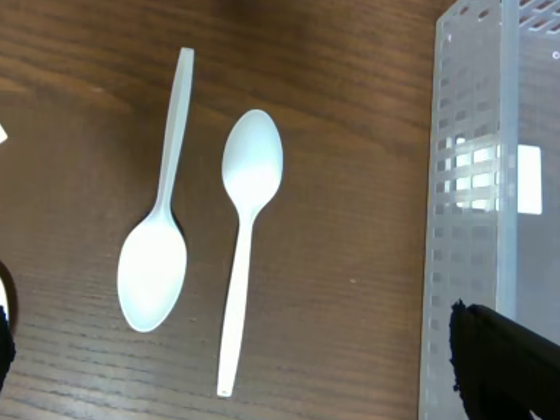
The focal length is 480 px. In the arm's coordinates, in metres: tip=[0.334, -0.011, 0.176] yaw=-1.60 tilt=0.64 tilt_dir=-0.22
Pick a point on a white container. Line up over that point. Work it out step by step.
White container: pixel (557, 220)
Spot straight below the gripper: (179, 273)
Gap right in the picture ≈ 0.249 m
Gap up in the picture ≈ 0.034 m
Picture right, in the arm's axes = (cos(yaw), sin(yaw)) = (cos(-1.60), sin(-1.60)) = (-0.029, -1.000)
Picture up, in the arm's axes = (-sin(yaw), cos(yaw)) = (1.000, -0.029)
Move = gap right × picture right + gap up × picture up = 0.249 × (-0.029, -1.000) + 0.034 × (1.000, -0.029) = (0.027, -0.250) m
Goal = tip + move = (0.334, -0.011) + (0.027, -0.250) = (0.361, -0.261) m
Length of the move = √(0.027² + (-0.250)²) = 0.251 m
Lined up to begin with (within 0.02 m)? 0.251 ≥ 0.02, so no
